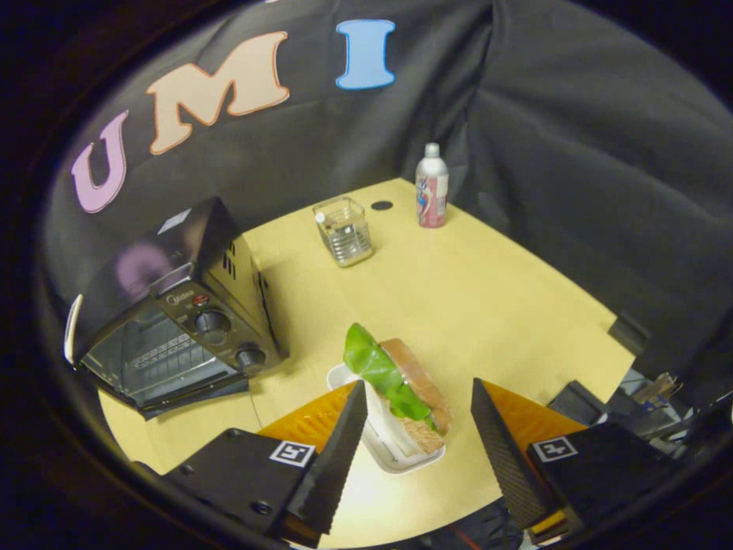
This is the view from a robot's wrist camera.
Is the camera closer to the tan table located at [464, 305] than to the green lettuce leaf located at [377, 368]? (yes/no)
no
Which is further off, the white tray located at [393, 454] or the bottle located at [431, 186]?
the bottle
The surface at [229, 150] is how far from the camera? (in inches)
~19 inches
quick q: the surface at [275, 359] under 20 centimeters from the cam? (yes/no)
no
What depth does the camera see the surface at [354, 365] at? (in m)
~0.17 meters
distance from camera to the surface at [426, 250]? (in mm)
~461 millimeters
